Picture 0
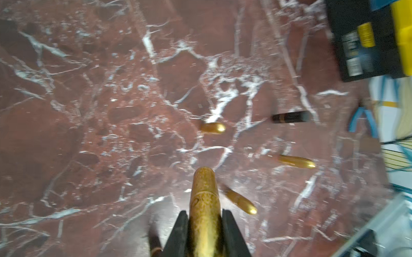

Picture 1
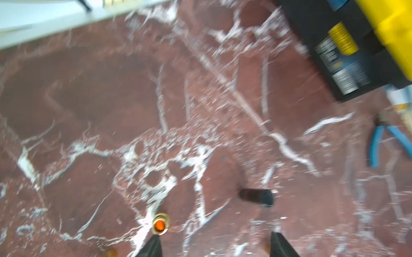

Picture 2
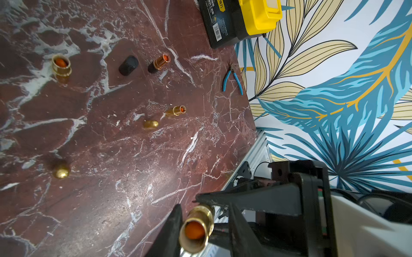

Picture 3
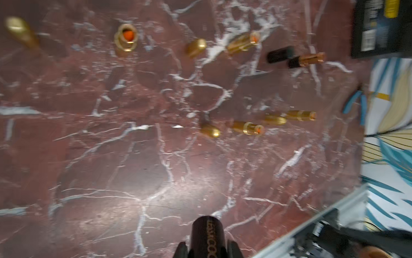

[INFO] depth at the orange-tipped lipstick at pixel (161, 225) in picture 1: 222 millimetres
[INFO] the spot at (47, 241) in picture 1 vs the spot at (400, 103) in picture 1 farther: The spot at (400, 103) in picture 1
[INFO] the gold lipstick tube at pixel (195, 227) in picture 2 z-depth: 89 millimetres
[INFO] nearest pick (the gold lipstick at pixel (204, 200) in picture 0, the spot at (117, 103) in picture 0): The gold lipstick at pixel (204, 200) in picture 0
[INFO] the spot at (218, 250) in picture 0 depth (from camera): 79 millimetres
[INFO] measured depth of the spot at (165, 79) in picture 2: 346 millimetres
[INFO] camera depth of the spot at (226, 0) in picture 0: 345 millimetres
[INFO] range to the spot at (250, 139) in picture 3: 362 millimetres
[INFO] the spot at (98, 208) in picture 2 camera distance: 242 millimetres
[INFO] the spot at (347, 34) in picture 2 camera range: 411 millimetres
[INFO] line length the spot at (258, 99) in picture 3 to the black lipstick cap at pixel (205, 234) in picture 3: 306 millimetres
